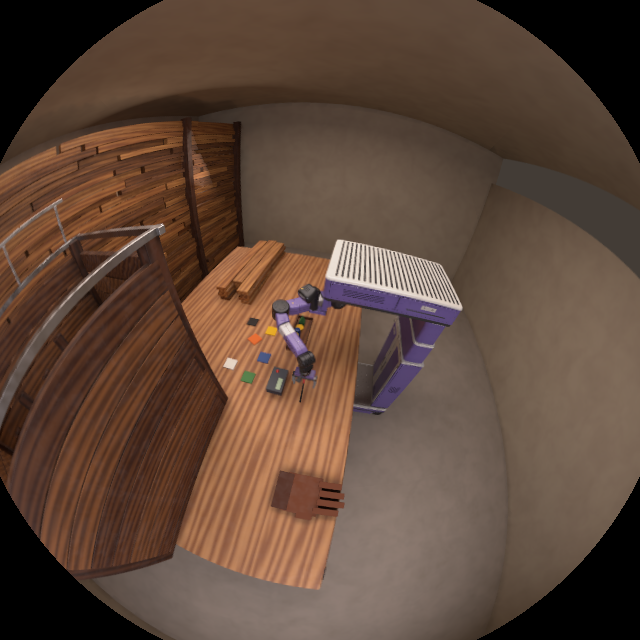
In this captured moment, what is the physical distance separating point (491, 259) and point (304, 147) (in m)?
3.73

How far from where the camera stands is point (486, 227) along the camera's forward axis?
9.250 feet

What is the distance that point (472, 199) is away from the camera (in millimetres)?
2839

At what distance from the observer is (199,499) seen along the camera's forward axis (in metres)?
0.72

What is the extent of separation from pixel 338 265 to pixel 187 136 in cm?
273.5

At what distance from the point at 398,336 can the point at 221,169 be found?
3.65 meters

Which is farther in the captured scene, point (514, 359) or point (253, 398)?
point (514, 359)

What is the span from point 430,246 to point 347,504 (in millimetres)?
4347

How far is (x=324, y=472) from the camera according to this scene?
0.95 meters

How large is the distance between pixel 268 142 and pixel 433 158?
9.582ft

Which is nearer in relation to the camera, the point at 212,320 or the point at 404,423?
the point at 212,320

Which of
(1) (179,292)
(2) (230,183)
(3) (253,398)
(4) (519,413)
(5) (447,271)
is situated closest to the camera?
(3) (253,398)

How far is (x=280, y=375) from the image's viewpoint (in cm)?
130.7

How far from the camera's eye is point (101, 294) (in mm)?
707

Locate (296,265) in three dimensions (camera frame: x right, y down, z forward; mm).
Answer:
(-263, -610, 2343)

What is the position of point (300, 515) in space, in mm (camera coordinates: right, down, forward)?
(-95, 956, 739)

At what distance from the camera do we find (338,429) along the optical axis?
44.81 inches

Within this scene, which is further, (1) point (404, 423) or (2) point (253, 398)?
(1) point (404, 423)

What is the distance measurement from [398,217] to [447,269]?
1589 mm

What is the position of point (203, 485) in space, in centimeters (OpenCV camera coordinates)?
(-62.3, 88.5, 78.6)

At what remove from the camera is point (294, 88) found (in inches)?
62.49

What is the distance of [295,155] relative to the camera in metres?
3.02

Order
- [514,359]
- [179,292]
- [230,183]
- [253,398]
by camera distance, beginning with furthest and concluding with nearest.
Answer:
[230,183] → [179,292] → [514,359] → [253,398]
